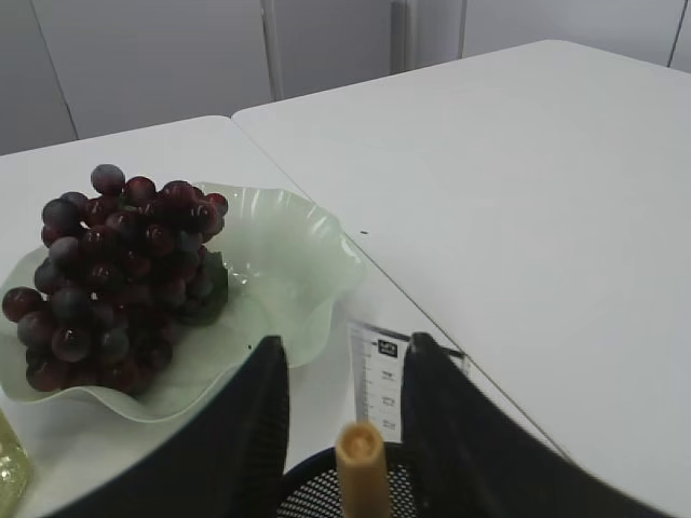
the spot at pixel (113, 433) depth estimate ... 0.30 m.
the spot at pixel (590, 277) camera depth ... 0.39 m.
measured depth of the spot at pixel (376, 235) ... 0.45 m.
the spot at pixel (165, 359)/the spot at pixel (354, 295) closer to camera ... The spot at pixel (165, 359).
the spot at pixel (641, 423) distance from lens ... 0.29 m.
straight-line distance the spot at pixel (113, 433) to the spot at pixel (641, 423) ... 0.29 m.
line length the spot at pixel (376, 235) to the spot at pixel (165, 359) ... 0.20 m.
